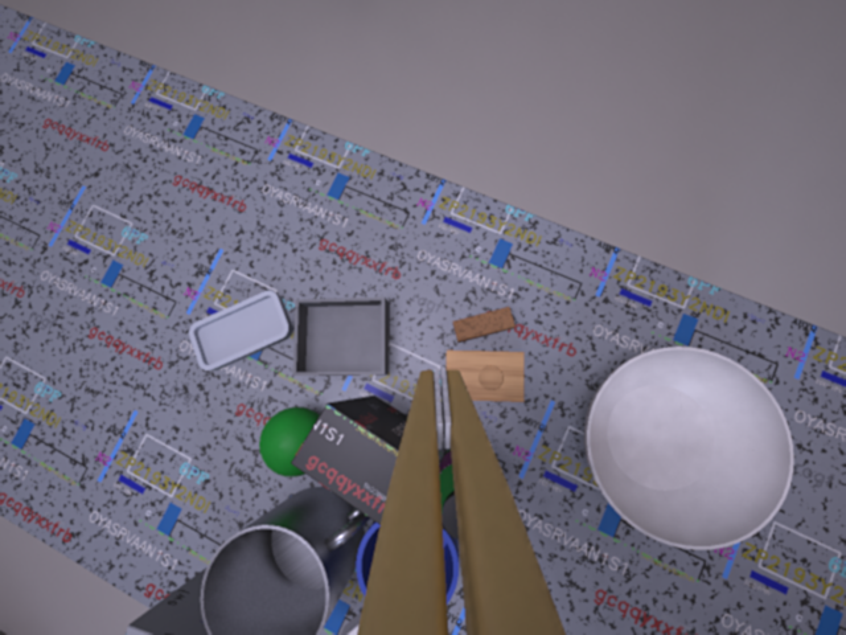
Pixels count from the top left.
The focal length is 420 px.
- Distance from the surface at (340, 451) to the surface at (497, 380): 20.3 cm
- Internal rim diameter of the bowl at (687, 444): 16.3 cm
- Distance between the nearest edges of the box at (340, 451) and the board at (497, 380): 3.6 cm
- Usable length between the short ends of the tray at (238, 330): 9.6 cm
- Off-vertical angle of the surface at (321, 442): 90 degrees
